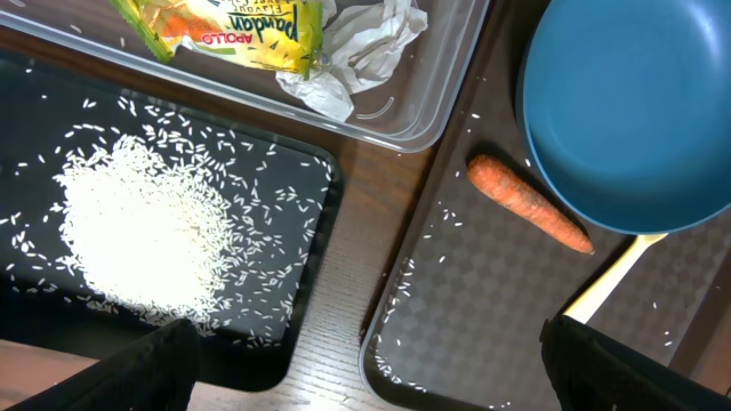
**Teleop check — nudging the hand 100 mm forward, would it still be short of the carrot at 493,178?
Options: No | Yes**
Yes

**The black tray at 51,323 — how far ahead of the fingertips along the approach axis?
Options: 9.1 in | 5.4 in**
5.4 in

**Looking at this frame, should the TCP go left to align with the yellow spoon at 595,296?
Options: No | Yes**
No

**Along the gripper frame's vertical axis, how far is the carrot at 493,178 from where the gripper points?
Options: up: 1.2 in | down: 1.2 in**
down: 1.2 in

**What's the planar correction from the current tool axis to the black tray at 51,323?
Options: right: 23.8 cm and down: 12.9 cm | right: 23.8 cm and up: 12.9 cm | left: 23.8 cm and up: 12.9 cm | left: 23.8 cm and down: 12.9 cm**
left: 23.8 cm and down: 12.9 cm

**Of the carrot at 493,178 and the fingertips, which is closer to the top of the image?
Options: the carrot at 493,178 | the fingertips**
the carrot at 493,178

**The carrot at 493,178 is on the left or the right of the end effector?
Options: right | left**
right

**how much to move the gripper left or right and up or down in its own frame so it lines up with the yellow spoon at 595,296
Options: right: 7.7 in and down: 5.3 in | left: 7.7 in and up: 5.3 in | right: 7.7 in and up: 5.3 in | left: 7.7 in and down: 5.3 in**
right: 7.7 in and down: 5.3 in

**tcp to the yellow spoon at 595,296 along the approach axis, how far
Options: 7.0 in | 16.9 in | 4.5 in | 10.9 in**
7.0 in

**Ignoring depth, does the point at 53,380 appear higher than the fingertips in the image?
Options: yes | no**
no

